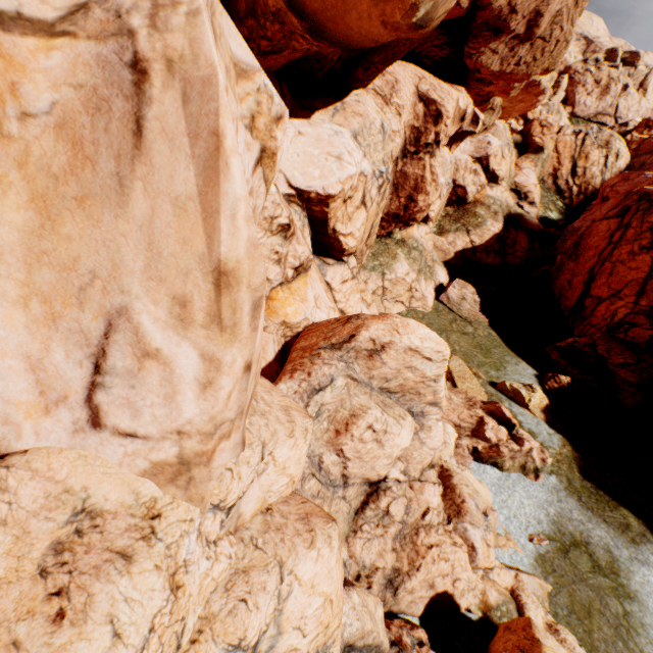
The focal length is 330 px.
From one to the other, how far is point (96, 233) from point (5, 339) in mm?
1210

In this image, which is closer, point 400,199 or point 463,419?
point 463,419

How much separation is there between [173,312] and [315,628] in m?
4.26

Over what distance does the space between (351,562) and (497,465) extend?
27.3 feet

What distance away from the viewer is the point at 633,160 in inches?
1543

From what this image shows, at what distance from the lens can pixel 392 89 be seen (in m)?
14.0

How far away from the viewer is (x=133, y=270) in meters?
2.89

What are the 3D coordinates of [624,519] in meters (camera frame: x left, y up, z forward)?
(-10.98, -7.11, 12.01)

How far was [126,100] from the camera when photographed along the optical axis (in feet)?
8.85

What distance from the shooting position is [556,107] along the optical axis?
143ft

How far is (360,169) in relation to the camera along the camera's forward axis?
11375mm

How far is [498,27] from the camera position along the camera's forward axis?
1745 centimetres

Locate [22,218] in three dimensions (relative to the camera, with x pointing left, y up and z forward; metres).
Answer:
(2.61, 0.92, 2.80)

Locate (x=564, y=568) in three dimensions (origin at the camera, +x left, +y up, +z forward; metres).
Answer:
(-7.80, -7.94, 10.70)

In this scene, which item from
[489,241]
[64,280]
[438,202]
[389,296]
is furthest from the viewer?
[489,241]

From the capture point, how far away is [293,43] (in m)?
9.20

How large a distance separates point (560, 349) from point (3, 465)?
24.0 meters

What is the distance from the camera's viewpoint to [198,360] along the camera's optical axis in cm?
298

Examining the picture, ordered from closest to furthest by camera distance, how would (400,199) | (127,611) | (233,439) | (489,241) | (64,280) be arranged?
(127,611)
(64,280)
(233,439)
(400,199)
(489,241)

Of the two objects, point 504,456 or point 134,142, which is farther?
point 504,456

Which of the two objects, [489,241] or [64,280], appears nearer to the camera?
[64,280]

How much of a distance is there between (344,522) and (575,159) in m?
47.1

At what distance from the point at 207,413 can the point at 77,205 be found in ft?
7.10
